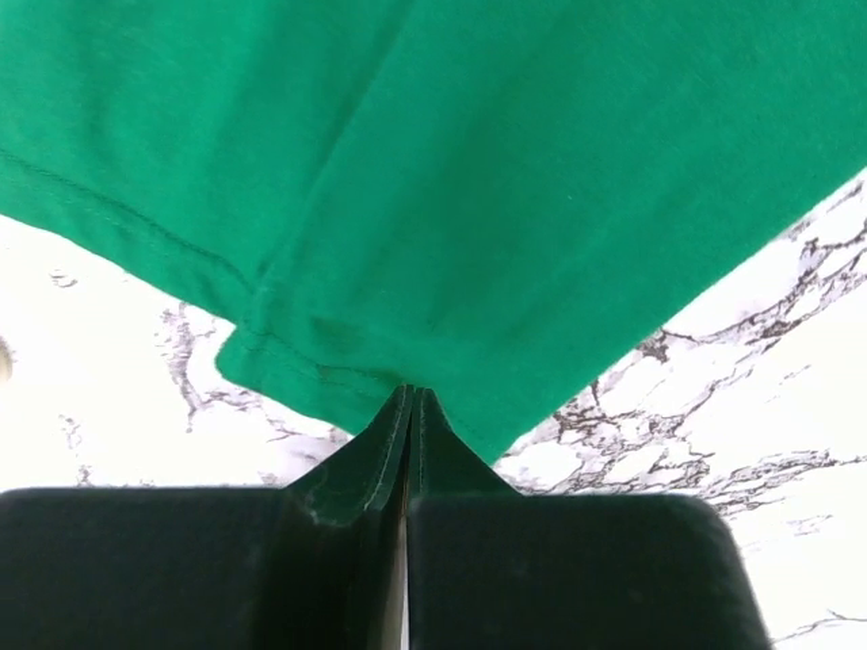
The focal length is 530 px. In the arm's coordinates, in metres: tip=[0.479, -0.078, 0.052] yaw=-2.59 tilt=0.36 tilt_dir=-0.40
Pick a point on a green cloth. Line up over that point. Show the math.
Green cloth: pixel (455, 197)
Going straight down, the gripper lands at: (435, 343)
Offset right in the picture ≈ 0.007 m
Offset up in the picture ≈ 0.049 m
Picture right, in the arm's axes = (cos(yaw), sin(yaw)) = (cos(-2.59), sin(-2.59)) = (-0.852, -0.524)
Picture up, in the arm's axes = (-sin(yaw), cos(yaw)) = (0.524, -0.852)
Move = offset right · picture right + offset up · picture up = 0.007 · (-0.852, -0.524) + 0.049 · (0.524, -0.852) = (0.020, -0.045) m
Target = tip + move = (0.479, -0.078) + (0.020, -0.045) = (0.499, -0.123) m
Distance to move = √(0.020² + (-0.045)²) = 0.049 m
Lined up already (within 0.02 m)? 0.049 ≥ 0.02, so no
